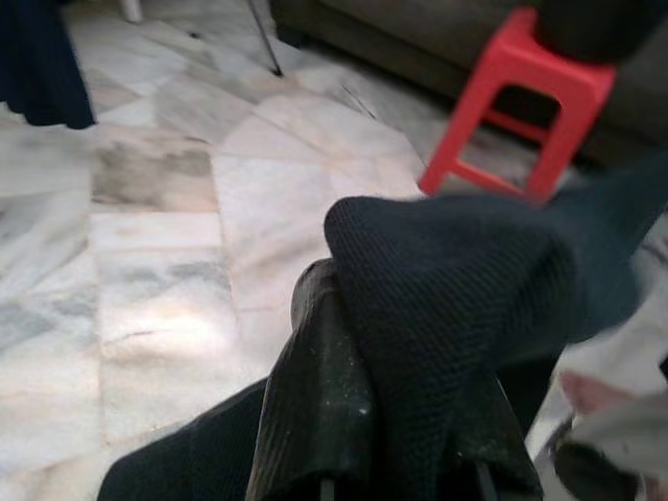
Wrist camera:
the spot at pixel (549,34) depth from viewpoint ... 37.0 inches
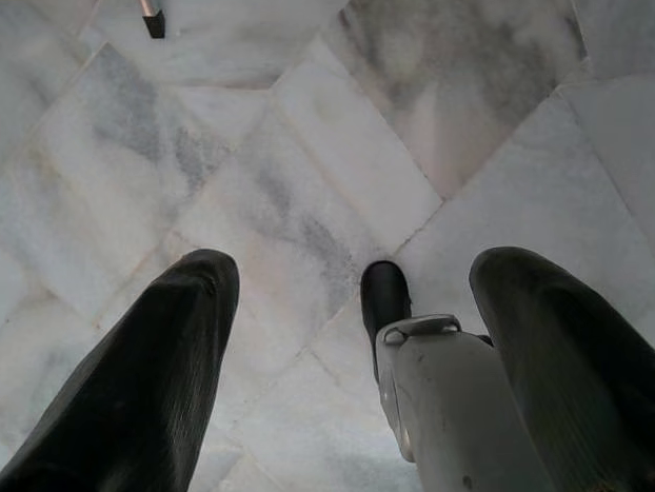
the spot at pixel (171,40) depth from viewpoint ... 25.1 inches
